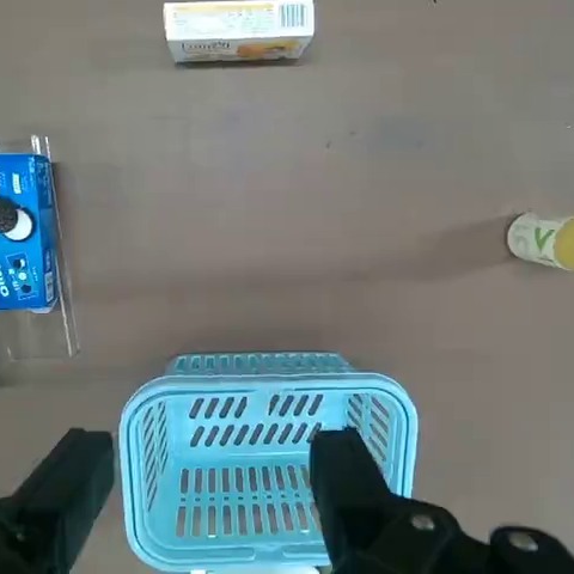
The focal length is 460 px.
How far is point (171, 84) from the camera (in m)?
0.576
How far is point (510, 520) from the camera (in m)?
0.751
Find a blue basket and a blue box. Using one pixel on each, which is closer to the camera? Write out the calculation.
Blue basket: pixel (215, 433), depth: about 68.3 cm
Blue box: pixel (17, 179), depth: about 51.0 cm
Compare the depths: 51.0 < 68.3
Closer to the camera: blue box
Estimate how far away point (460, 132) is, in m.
0.609
